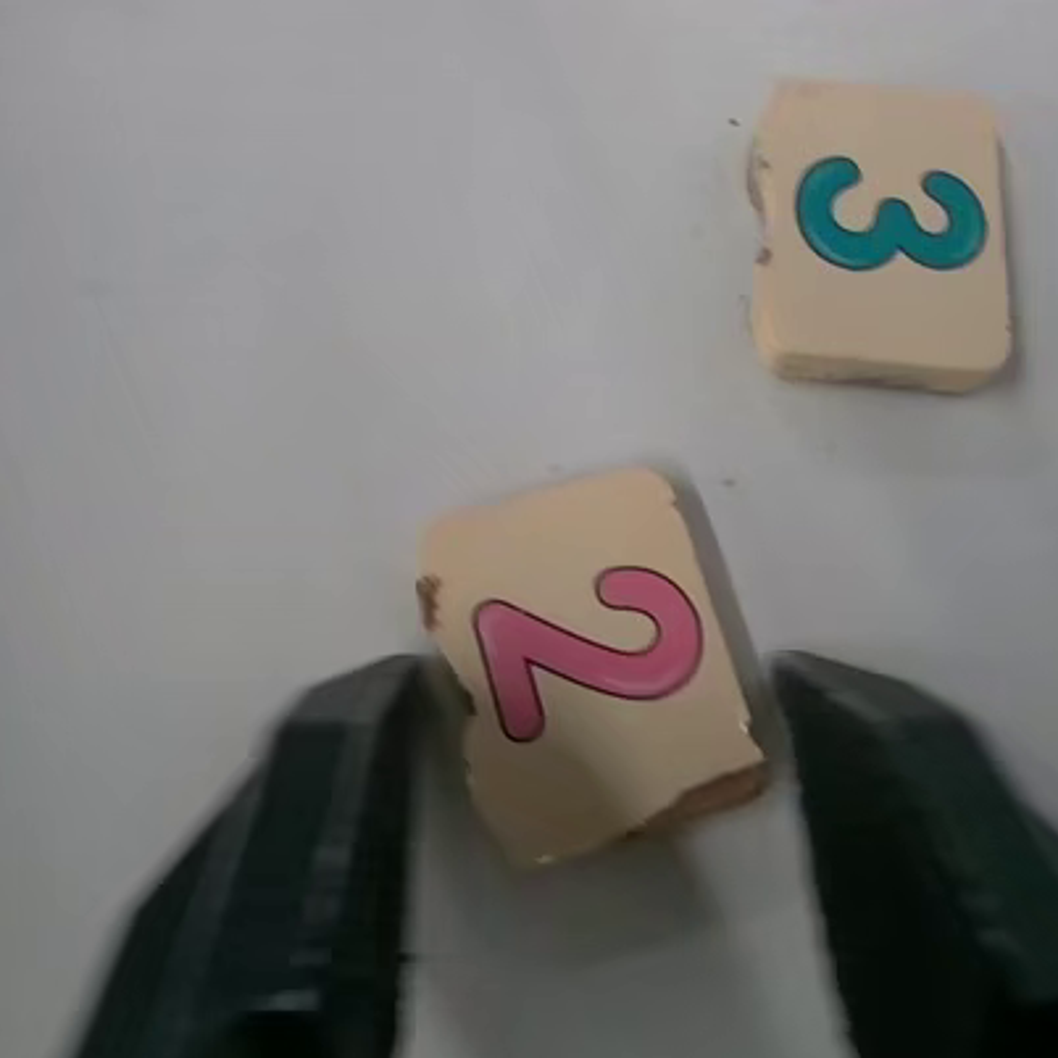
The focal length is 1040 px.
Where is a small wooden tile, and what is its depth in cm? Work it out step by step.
Pixel: (561, 593)
Edges: (529, 495), (635, 831)
Span in pixels = sqrt((635 - 529)^2 + (831 - 495)^2) = 352 px
True span ≈ 3.5 cm
Depth = focal length * true span / span in pixels = 1040 * 3.5 / 352 = 10.3 cm
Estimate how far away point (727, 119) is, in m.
0.118
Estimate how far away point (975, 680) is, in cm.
10.2
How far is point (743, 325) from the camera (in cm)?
11.1
